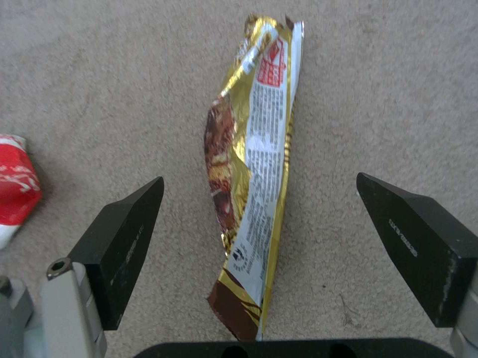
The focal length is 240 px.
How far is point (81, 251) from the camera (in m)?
0.080
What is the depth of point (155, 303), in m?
0.191
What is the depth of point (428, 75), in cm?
21.3
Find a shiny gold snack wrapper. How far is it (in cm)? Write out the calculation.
Pixel: (249, 169)
Opposite edges: (207, 172), (288, 180)
Size in the image = sqrt((288 - 207)^2 + (180 - 172)^2) = 81 px
Physical size ≈ 6.2 cm
Depth = focal length * physical size / size in the image = 240 * 6.2 / 81 = 18.4 cm
